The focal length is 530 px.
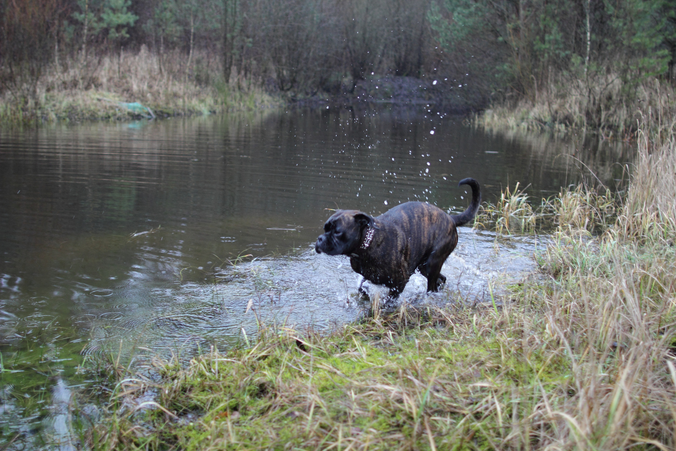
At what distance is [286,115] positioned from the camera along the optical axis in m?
26.8

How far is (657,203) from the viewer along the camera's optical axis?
19.9 feet

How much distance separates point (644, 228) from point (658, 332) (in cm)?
355

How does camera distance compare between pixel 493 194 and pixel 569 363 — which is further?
pixel 493 194

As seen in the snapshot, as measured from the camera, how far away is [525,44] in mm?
23078

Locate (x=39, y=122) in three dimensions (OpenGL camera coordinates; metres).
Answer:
(-9.32, 3.20, -16.52)

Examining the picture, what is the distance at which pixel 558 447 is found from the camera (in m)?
2.05

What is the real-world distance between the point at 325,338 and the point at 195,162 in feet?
29.5

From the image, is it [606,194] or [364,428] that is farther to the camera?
[606,194]

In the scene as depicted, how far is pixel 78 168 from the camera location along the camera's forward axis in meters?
10.3

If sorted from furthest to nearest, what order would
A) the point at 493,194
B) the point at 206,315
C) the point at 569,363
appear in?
the point at 493,194 → the point at 206,315 → the point at 569,363

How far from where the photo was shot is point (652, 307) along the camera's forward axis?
3596mm

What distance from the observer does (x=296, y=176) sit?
35.7ft

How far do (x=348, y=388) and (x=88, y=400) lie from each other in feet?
5.05

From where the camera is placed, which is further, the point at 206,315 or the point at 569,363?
the point at 206,315

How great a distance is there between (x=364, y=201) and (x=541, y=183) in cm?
433

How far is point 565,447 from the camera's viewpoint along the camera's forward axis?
206 cm

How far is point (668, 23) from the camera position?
2070 cm

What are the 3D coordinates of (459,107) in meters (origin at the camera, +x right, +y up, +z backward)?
(7.39, 7.16, -32.22)

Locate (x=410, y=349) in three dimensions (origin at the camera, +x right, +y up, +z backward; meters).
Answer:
(0.47, -0.81, -3.46)

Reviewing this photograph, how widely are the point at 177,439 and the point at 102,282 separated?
9.29ft

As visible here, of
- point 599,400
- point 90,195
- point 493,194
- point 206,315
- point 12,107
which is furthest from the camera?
point 12,107

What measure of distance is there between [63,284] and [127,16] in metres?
27.1
